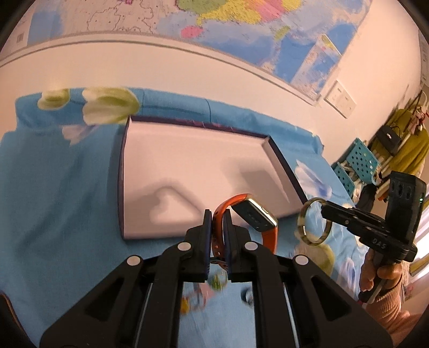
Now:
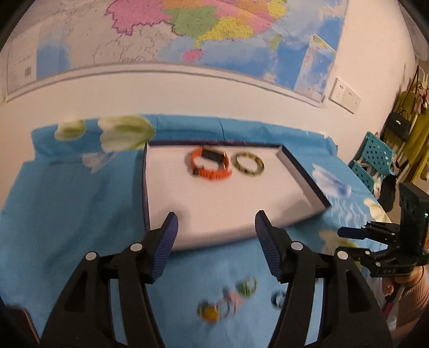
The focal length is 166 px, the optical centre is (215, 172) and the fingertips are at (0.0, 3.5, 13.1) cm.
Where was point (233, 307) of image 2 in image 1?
[203, 299]
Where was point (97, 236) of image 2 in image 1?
[71, 215]
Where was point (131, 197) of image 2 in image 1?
[107, 174]
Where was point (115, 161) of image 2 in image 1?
[95, 134]
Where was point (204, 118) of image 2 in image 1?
[192, 98]
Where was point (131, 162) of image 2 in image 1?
[111, 137]
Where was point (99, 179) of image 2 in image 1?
[76, 153]
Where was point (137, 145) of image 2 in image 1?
[119, 119]
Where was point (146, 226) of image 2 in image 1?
[119, 206]
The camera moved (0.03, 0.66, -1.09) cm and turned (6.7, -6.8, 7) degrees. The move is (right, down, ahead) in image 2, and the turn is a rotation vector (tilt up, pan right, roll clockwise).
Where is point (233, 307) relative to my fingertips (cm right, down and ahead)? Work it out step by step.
Same point in image 1: (203, 299)
Lens distortion: too large to triangulate
Depth by eye ≈ 13.1 cm
Right of the camera ≈ 1.9 cm
Down from the camera ≈ 14.3 cm
From the fingertips = (right, down, depth) − fingertips = (1.9, 14.3, 13.1) − (0.0, 3.5, 13.1) = (1.9, 10.8, 0.0) cm
Between the fingers? no
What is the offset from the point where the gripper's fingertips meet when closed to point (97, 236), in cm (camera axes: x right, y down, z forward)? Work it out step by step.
Same point in image 1: (71, 215)
Lens distortion: too large to triangulate
Depth by eye ≈ 14.7 cm
Right of the camera ≈ -14.0 cm
Down from the camera ≈ 7.6 cm
From the fingertips = (right, down, depth) − fingertips = (-14.0, 7.6, 14.7) − (0.0, 3.5, 13.1) = (-14.0, 4.1, 1.6) cm
Between the fingers? no
